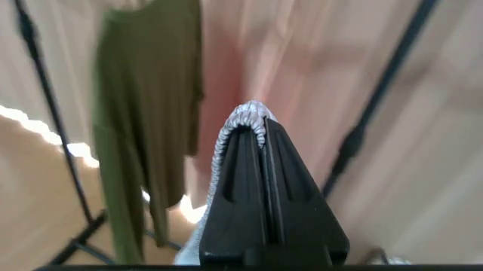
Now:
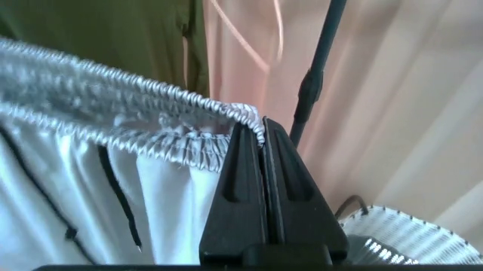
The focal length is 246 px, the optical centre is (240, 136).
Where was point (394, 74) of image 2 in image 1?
[420, 131]
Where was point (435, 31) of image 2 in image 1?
[462, 96]
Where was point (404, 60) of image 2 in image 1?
[431, 119]
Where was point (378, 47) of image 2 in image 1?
[406, 105]
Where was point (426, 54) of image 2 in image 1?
[453, 116]
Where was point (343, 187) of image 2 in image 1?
[361, 236]
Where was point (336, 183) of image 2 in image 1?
[355, 232]
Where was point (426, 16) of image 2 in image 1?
[455, 82]
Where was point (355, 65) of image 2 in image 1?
[383, 119]
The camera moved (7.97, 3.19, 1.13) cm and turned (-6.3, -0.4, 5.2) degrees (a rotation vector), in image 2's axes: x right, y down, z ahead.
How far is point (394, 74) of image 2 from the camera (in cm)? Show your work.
Same point in image 1: (420, 131)
Lens distortion: small
Corrected for the turn = (420, 131) rotated by (6.3, 0.4, -5.2) degrees = (422, 87)
Disparity in x = 422 - 394 = 28 px
Pixels from centre = 422 - 240 = 182 px
Depth = (focal length * move right - pixels from centre * move ahead) / disparity = (246 * 7.97 - 182 * 1.13) / 28 = (1960.62 - 205.66) / 28 = 1754.96 / 28 = 62.7 cm
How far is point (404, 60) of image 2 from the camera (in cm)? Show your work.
Same point in image 1: (431, 119)
Lens distortion: small
Corrected for the turn = (431, 119) rotated by (6.3, 0.4, -5.2) degrees = (434, 74)
Disparity in x = 434 - 404 = 30 px
Pixels from centre = 434 - 240 = 194 px
Depth = (focal length * move right - pixels from centre * move ahead) / disparity = (246 * 7.97 - 194 * 1.13) / 30 = (1960.62 - 219.22) / 30 = 1741.4 / 30 = 58.0 cm
